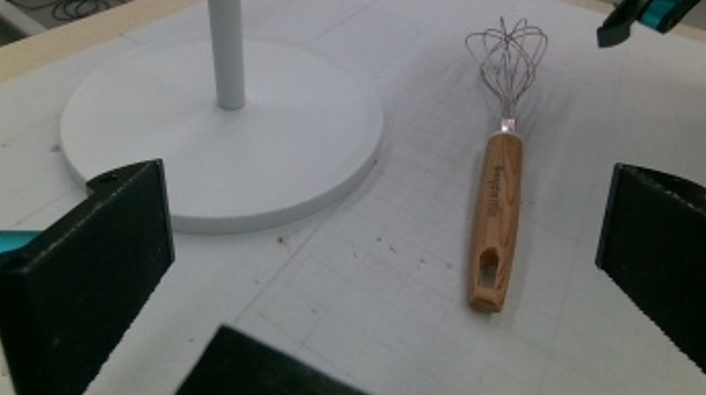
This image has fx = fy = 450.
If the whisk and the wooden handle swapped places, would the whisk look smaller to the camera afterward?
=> no
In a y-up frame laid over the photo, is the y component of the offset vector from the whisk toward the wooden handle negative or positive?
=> negative
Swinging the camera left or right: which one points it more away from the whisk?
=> left
